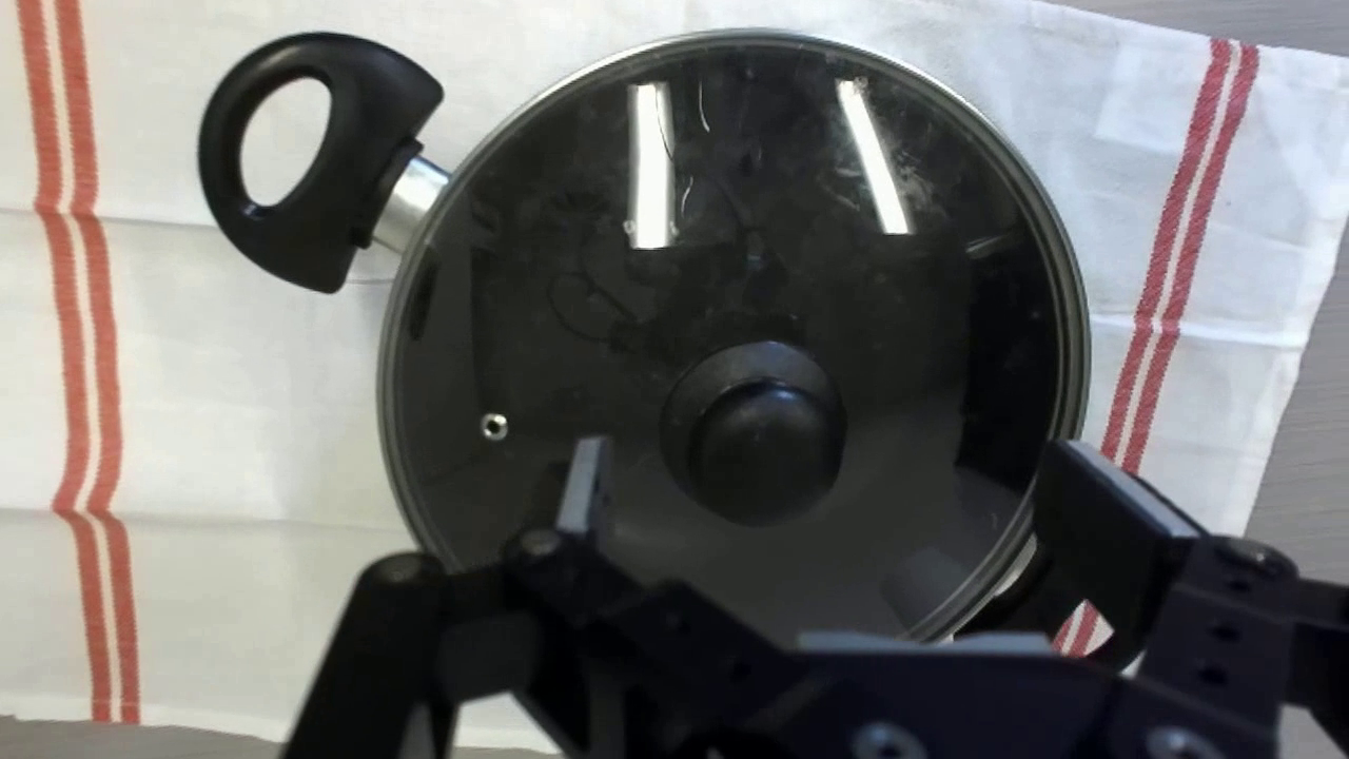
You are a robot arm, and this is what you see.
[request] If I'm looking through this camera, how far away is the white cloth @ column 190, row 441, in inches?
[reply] 15.7 in
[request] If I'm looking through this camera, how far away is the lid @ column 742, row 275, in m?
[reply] 0.259 m
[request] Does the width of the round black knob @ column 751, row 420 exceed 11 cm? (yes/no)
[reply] no
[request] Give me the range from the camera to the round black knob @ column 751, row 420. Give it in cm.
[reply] 20.7 cm
